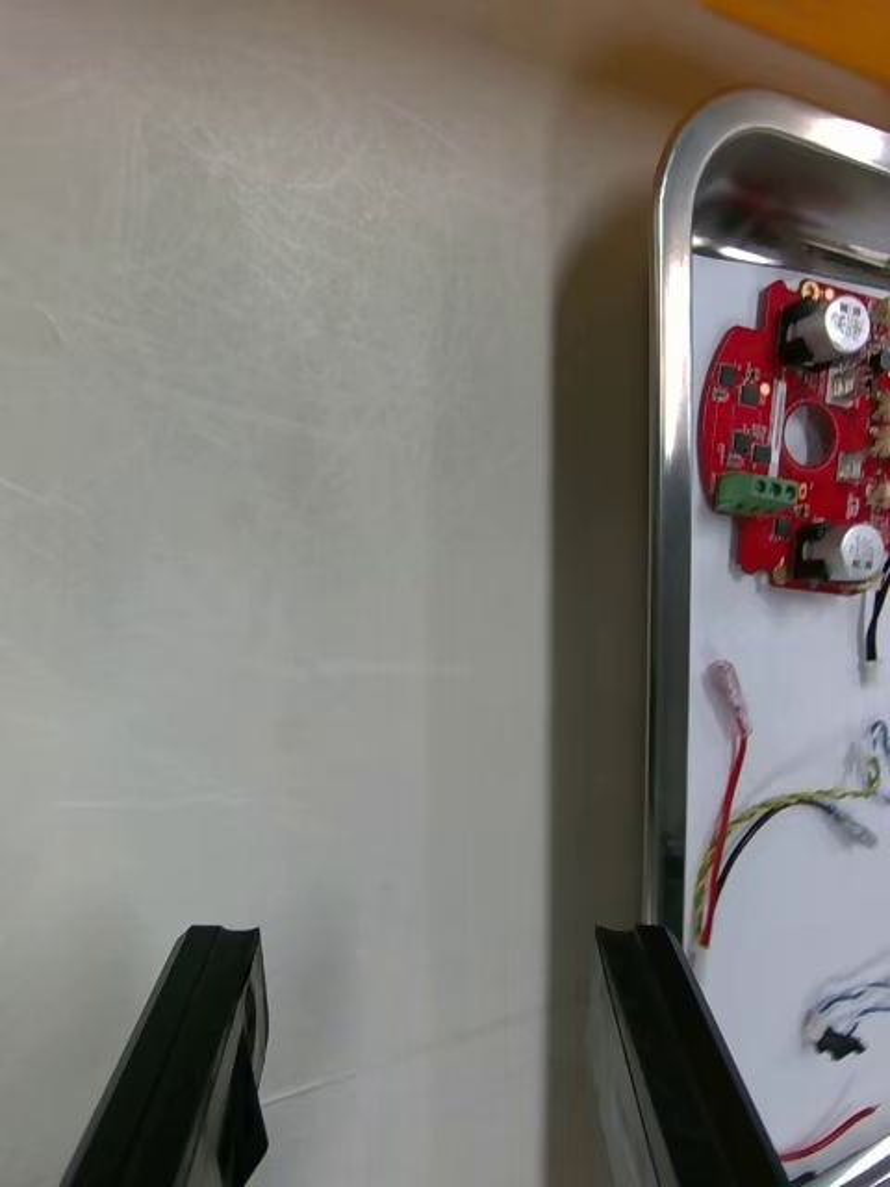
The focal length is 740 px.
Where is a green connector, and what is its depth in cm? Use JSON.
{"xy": [731, 492], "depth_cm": 20.5}
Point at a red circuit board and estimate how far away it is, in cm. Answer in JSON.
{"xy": [746, 394], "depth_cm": 20.8}
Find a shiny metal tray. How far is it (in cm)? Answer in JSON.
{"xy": [764, 178], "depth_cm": 19.0}
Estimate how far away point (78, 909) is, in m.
0.138
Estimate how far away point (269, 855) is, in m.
0.154
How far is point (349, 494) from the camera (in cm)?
15.7
